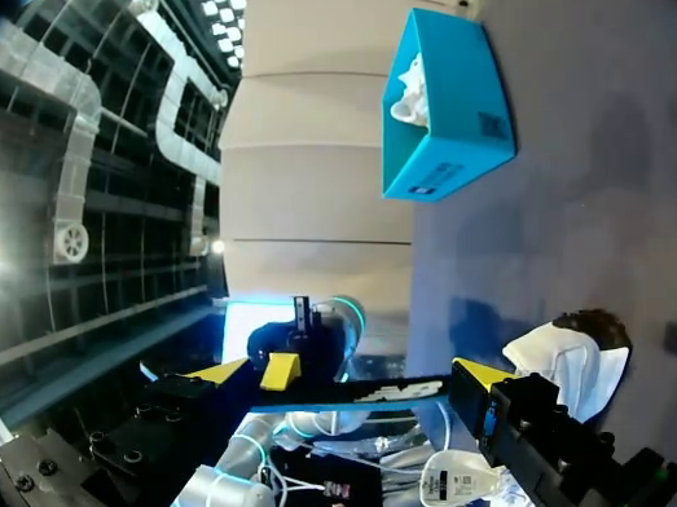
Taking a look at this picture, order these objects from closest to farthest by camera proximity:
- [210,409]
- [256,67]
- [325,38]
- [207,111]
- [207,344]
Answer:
1. [210,409]
2. [325,38]
3. [256,67]
4. [207,111]
5. [207,344]

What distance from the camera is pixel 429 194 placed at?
60.3 cm

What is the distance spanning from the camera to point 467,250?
493mm

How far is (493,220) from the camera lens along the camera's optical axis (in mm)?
395

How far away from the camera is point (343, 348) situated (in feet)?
1.109

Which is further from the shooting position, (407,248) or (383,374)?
(383,374)

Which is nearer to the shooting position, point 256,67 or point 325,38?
point 325,38

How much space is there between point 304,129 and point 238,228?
0.845 meters

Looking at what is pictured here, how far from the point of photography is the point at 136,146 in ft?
12.289

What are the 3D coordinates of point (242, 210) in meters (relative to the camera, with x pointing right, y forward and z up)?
(-0.693, 1.873, 0.316)

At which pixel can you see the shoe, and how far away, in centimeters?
[565,357], 14.4 centimeters

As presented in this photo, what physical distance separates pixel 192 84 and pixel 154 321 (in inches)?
202.33

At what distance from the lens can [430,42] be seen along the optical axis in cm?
31.9

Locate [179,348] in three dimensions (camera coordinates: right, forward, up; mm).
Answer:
(-3595, 5087, -2074)

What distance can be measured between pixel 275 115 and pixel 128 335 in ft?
15.962

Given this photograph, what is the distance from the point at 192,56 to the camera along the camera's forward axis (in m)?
4.102

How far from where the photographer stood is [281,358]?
0.714ft

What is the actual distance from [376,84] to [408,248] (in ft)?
4.367
